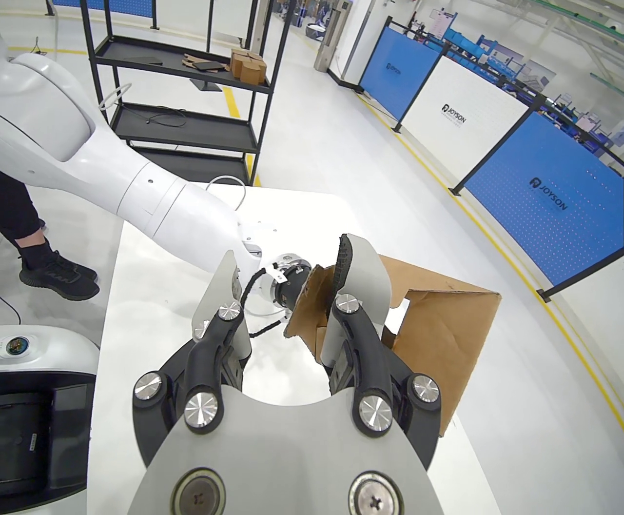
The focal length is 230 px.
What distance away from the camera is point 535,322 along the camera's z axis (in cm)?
165.3

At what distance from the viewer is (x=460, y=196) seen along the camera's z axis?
8.258 ft

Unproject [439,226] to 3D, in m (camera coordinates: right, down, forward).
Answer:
(1.304, -0.235, 2.010)

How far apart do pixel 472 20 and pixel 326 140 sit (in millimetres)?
3897

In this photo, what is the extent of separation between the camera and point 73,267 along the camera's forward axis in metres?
0.81

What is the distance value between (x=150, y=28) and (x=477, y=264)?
463.7cm

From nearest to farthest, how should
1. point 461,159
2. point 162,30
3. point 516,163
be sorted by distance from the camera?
point 516,163 < point 461,159 < point 162,30

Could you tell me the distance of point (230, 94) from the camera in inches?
95.62

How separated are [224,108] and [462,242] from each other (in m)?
2.51

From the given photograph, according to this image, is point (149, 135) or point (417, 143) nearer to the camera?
point (149, 135)

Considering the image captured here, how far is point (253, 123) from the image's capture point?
2.11 metres

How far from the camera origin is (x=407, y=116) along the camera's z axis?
119.18 inches

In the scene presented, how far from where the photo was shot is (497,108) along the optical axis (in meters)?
2.12

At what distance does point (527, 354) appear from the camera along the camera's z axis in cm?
144.0

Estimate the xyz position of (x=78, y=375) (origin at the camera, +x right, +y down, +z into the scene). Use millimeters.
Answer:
(-532, 307, 573)

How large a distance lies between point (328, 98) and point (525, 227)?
2.77m

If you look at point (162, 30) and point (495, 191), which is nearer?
point (495, 191)

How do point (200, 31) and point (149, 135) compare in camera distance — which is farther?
point (200, 31)

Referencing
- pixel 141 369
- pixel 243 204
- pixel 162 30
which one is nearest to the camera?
pixel 141 369

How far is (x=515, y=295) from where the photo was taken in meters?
1.76

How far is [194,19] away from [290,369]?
14.480ft

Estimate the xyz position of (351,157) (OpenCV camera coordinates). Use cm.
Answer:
(57.7, -94.6, 229.0)

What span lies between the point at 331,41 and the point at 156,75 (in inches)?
107.72
